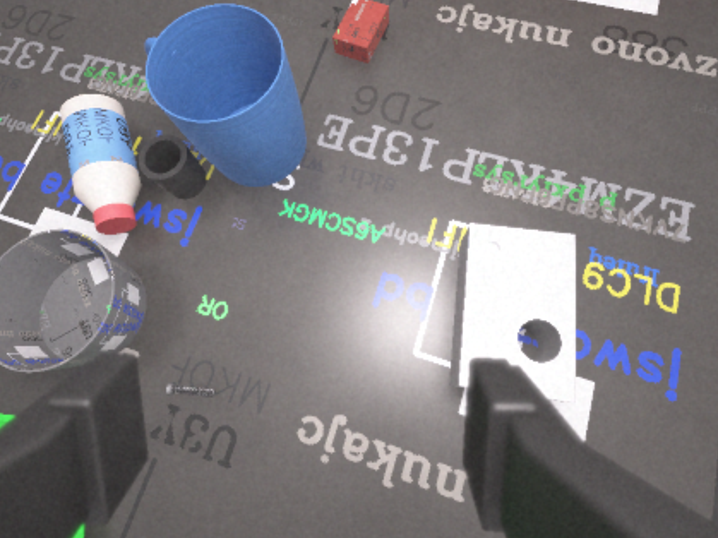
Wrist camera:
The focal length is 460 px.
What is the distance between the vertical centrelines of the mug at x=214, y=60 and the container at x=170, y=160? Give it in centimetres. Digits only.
7.2
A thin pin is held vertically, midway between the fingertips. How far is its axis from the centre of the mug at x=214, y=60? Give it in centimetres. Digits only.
23.0
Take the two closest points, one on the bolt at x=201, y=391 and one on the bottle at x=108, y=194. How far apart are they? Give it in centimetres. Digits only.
13.0
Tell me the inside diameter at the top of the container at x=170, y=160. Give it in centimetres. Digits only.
3.0
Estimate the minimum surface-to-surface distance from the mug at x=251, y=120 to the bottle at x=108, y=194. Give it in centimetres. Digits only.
5.3
